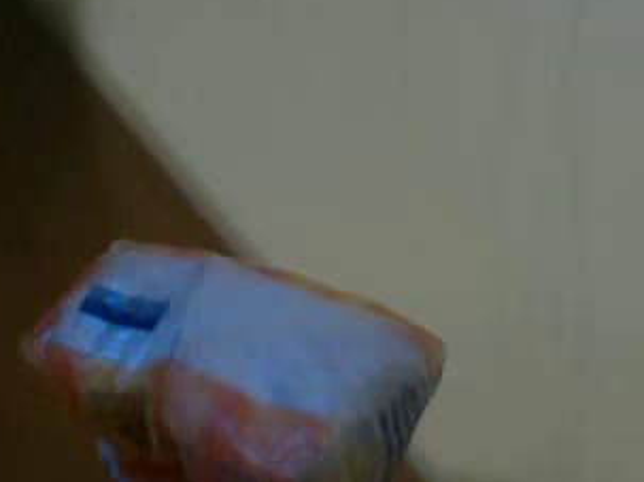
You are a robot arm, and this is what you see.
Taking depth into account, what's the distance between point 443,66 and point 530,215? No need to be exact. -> approximately 7cm
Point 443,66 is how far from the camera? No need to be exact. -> approximately 21cm
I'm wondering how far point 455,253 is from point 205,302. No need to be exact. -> approximately 20cm
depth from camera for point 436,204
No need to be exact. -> approximately 26cm
